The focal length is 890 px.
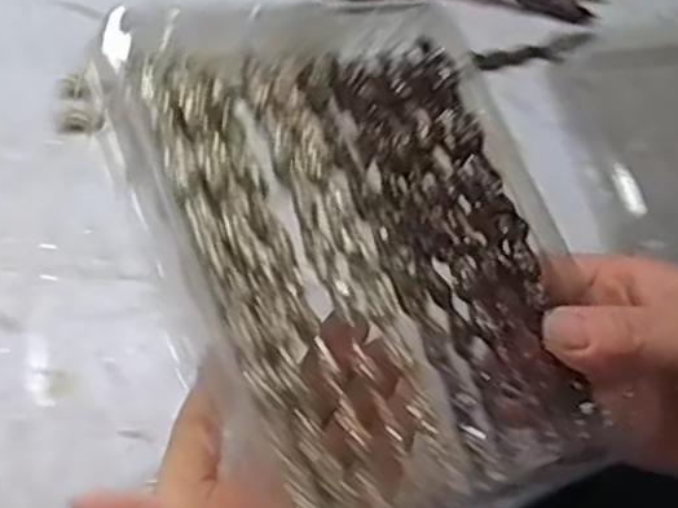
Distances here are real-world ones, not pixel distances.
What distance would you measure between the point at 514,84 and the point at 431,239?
233 millimetres

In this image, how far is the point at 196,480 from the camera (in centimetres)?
28.2

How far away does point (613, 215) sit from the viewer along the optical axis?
0.47m

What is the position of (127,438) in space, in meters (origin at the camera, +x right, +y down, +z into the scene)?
(-0.092, 0.080, 0.377)

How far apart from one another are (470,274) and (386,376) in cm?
5.4

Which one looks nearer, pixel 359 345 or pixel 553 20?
pixel 359 345

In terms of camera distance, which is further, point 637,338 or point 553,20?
point 553,20

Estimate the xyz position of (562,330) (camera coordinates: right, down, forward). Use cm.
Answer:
(7.1, 2.5, 28.6)

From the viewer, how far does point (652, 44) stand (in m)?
0.54

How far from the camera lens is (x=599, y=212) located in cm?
47.8

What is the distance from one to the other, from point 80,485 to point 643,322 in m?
0.23

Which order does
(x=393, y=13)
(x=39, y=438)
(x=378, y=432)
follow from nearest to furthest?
(x=378, y=432) < (x=39, y=438) < (x=393, y=13)

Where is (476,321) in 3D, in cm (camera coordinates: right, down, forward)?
(4.6, 2.3, 29.8)

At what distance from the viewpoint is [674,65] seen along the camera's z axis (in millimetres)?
534

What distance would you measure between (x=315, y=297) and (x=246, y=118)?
6.4 cm

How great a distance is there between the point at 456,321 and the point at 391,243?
0.03 m

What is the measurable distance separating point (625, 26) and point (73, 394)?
0.39m

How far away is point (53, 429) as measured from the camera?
379 mm

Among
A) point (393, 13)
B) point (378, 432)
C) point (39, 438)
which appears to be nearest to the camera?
point (378, 432)

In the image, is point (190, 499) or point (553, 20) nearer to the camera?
point (190, 499)

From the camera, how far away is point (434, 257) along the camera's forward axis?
0.995 ft

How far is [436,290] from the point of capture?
297 mm

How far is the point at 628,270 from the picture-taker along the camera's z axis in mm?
334
